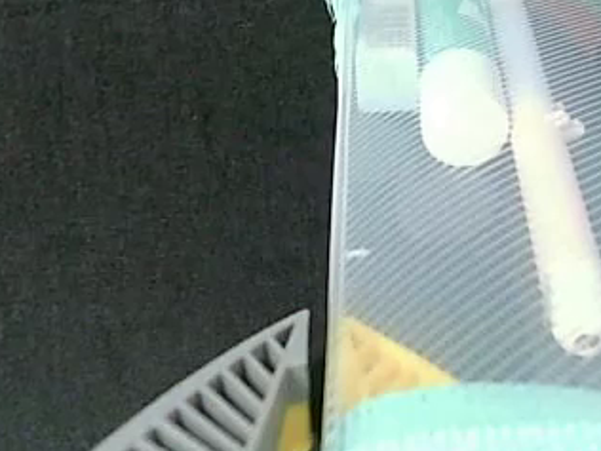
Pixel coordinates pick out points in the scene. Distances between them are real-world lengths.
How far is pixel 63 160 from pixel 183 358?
0.078 metres

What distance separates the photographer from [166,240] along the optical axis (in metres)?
0.292

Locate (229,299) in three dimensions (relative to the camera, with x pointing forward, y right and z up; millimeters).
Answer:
(288, -23, -24)

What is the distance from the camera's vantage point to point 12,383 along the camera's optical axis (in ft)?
0.995

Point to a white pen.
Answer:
(546, 193)

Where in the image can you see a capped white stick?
[455,78]

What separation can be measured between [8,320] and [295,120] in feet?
0.390

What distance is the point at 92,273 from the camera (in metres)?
0.297

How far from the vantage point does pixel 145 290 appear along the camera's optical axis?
0.963 feet

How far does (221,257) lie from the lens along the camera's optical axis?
288 mm

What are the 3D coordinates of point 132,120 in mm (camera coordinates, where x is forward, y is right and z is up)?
(293, -56, 35)

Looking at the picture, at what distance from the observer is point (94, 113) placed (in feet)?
0.969

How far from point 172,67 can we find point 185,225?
0.053 meters

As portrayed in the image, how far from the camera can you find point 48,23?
11.73 inches

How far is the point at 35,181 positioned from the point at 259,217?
78 millimetres

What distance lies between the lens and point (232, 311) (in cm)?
28.8
